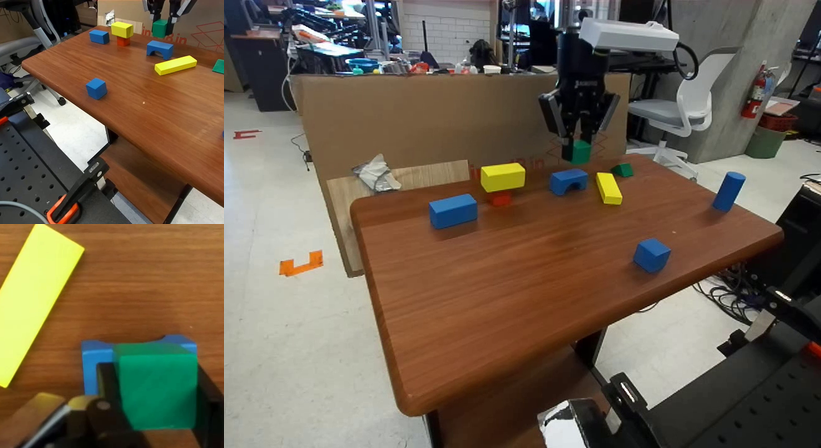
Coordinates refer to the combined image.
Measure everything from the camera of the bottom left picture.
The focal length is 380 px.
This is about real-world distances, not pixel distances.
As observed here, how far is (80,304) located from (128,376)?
87mm

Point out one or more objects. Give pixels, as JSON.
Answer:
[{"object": "back blue block", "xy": [91, 366]}]

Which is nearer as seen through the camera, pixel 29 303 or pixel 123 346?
pixel 123 346

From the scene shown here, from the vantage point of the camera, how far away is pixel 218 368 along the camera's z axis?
237 millimetres

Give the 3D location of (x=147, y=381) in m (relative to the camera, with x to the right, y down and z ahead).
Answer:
(0.013, 0.018, 0.149)

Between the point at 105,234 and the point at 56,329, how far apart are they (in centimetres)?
6.1

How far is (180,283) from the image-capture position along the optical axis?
22.6cm

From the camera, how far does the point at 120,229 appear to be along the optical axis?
0.218 metres

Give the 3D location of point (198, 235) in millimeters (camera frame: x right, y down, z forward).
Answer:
(49, -57, 222)

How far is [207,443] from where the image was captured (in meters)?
0.139

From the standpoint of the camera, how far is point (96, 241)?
0.218 m

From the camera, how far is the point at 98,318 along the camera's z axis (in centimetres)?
22.6

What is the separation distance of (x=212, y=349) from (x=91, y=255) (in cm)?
9.1

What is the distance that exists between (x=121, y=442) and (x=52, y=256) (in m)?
0.131

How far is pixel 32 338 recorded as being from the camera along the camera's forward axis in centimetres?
21.2

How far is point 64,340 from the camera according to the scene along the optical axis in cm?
22.7

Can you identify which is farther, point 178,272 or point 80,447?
point 178,272

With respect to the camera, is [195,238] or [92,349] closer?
[92,349]
